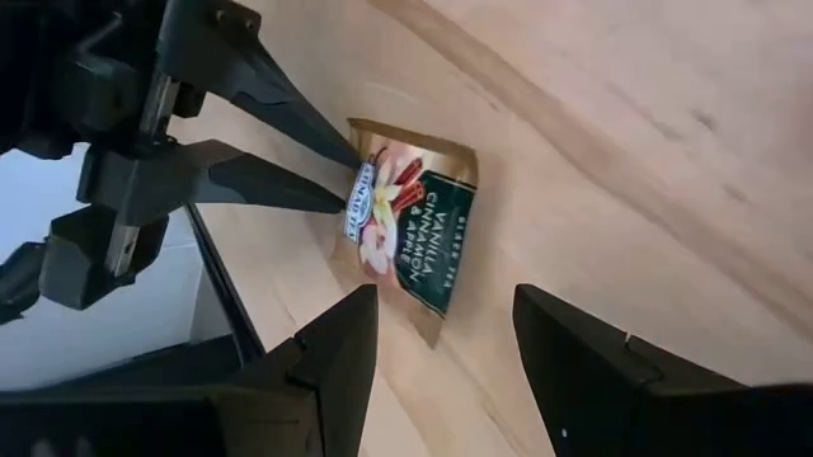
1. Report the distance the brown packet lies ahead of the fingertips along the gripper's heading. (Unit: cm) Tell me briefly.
Around 4.7 centimeters forward.
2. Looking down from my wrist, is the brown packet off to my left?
yes
